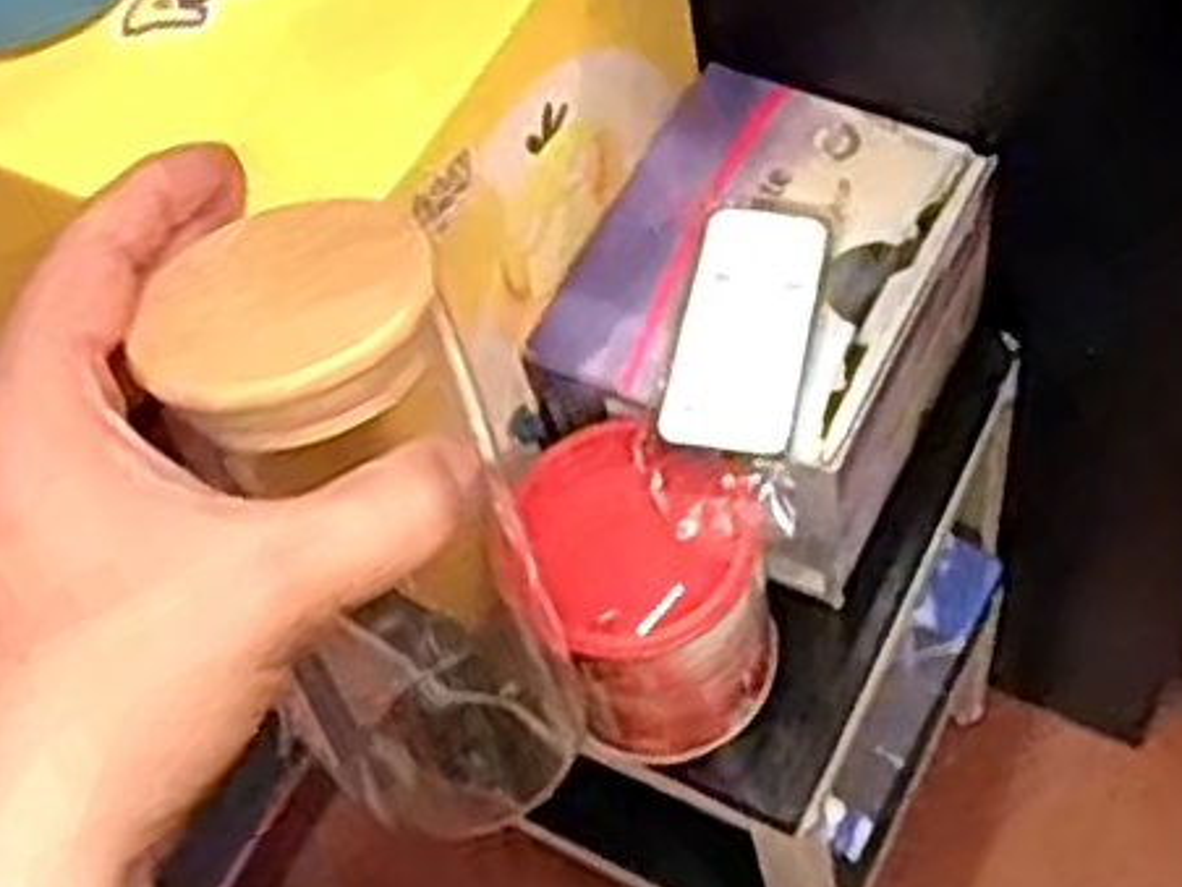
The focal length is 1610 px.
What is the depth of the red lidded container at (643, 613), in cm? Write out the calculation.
Endpoints: (606, 419), (716, 750)
Real size ≈ 10.6 cm
Apparent size = √((716 - 606)² + (750 - 419)²) = 349 px
Distance from the camera = focal length · real size / apparent size = 1610 · 10.6 / 349 = 48.9 cm
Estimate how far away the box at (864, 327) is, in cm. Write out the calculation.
Endpoints: (980, 153), (772, 578)
Real size ≈ 15.9 cm
Apparent size = √((980 - 772)² + (578 - 153)²) = 473 px
Distance from the camera = focal length · real size / apparent size = 1610 · 15.9 / 473 = 54.1 cm
